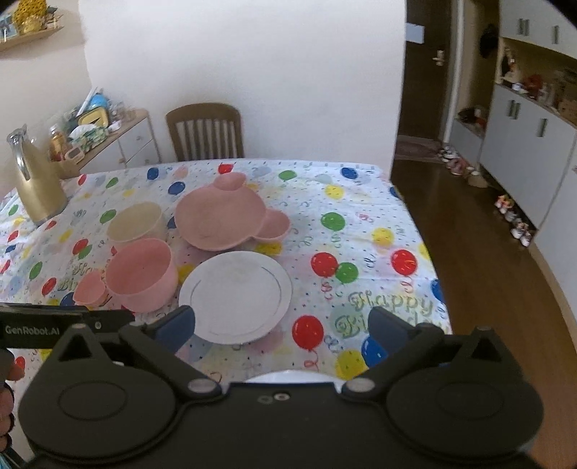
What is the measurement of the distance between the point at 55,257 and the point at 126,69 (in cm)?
114.6

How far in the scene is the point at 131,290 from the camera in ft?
1.22

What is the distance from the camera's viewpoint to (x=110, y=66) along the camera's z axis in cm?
97.3

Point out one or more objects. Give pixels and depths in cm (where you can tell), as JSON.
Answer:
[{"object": "wooden chair", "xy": [205, 132], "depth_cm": 124.0}, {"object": "gold jug", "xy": [37, 180]}]

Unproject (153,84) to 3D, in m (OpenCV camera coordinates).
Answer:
(-0.666, -0.825, 1.080)

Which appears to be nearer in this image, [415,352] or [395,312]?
[415,352]

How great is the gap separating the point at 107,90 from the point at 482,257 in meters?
2.44

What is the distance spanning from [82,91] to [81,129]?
44.9 cm

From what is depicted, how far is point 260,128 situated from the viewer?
124.9cm

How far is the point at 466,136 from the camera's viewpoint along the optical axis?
2075 millimetres

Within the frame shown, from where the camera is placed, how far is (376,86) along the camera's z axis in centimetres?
104.8

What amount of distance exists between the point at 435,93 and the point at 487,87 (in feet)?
2.12

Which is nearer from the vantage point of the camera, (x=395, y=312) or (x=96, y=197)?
(x=395, y=312)

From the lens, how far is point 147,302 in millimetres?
320

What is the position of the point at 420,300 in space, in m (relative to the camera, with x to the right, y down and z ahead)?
(0.194, 0.077, 0.339)

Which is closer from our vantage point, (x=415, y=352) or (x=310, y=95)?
(x=415, y=352)

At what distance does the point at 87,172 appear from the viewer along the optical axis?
31.25 inches

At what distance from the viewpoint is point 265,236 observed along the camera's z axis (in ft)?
1.42
